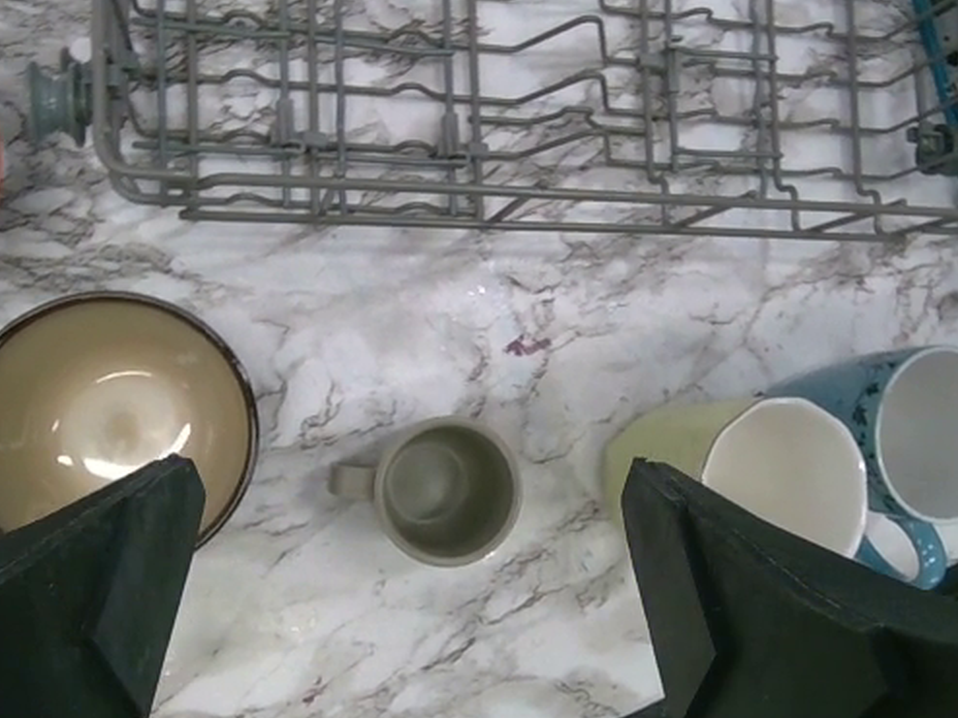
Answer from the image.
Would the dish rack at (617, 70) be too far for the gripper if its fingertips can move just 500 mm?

no

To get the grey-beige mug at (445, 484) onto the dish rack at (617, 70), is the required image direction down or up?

up

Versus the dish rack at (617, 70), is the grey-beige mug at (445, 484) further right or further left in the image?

left

